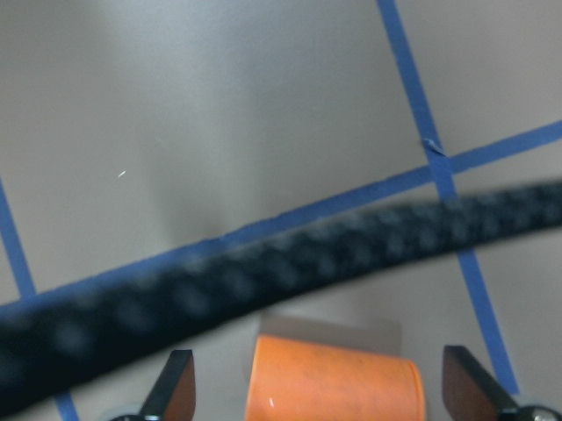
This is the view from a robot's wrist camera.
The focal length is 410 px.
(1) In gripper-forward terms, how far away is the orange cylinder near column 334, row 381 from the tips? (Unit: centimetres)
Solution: 2.6 centimetres
